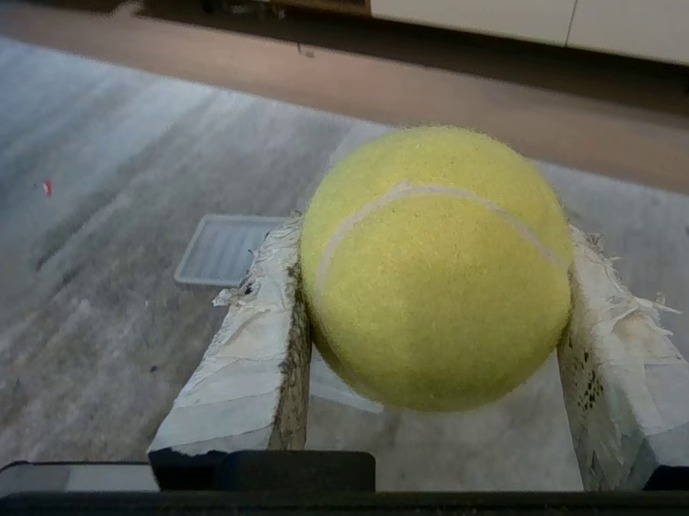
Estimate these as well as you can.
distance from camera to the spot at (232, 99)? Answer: roughly 1398 mm
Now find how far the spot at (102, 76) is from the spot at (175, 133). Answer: roughly 465 mm
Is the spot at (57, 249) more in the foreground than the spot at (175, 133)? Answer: yep
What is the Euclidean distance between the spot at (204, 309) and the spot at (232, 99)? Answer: roughly 725 mm
